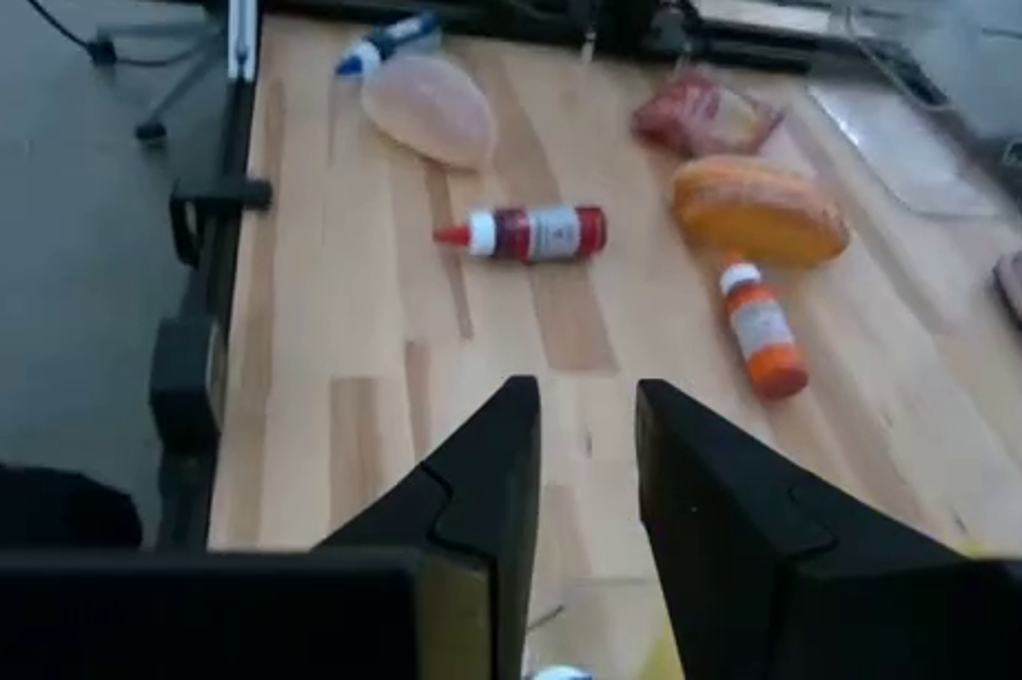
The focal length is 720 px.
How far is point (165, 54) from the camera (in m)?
1.99
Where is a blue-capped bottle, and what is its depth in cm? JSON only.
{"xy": [415, 34], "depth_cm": 62.8}
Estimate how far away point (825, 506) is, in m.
0.07
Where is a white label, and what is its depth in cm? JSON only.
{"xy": [553, 222], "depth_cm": 48.8}
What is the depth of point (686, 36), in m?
0.76
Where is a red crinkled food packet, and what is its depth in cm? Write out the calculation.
Position in the image: (701, 118)
Edges: (653, 96), (759, 148)
Span in pixels = sqrt((759 - 653)^2 + (148 - 96)^2) = 118 px
True span: about 10.8 cm
Distance from the camera = focal length * true span / span in pixels = 720 * 10.8 / 118 = 65.9 cm
